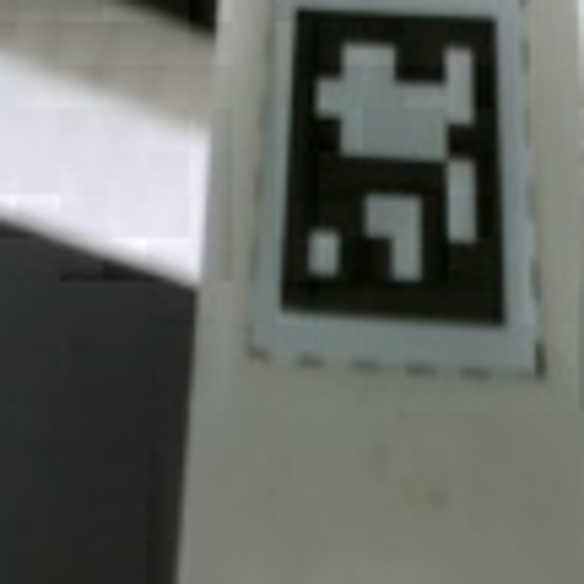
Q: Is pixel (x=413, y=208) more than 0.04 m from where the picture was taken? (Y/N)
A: Y
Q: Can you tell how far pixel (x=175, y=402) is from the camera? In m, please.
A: 0.229
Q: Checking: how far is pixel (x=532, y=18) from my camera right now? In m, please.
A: 0.086
